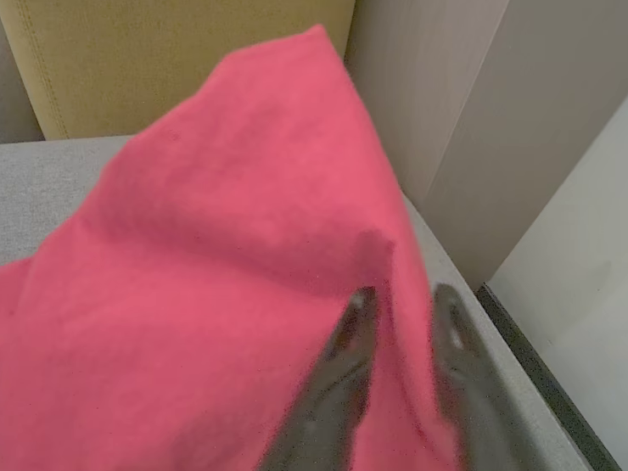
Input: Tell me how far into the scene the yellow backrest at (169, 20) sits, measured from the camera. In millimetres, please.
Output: 386 millimeters.
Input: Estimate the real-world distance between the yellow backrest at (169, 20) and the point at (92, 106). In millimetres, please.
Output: 111 millimeters.
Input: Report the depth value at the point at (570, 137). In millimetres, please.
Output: 394 millimeters.
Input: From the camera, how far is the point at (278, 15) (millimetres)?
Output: 410 millimeters.
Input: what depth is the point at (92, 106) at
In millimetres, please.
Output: 432 millimeters.
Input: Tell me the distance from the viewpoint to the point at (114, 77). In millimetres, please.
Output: 413 millimeters.
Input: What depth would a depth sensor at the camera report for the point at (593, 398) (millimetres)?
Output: 428 millimeters.
